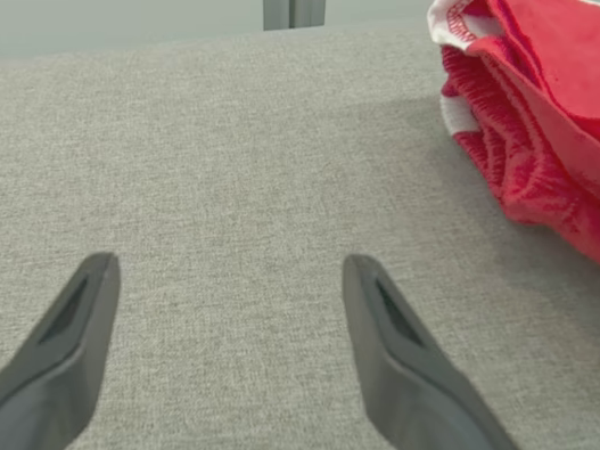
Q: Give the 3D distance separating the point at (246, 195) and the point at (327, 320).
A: 7.1 cm
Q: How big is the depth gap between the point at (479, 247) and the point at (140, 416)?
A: 5.6 cm
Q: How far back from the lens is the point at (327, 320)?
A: 18.9 cm
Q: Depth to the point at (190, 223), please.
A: 22.1 cm
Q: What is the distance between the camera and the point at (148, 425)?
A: 15.8 cm
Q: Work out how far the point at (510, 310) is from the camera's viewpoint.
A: 19.6 cm
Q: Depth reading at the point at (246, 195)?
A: 23.5 cm
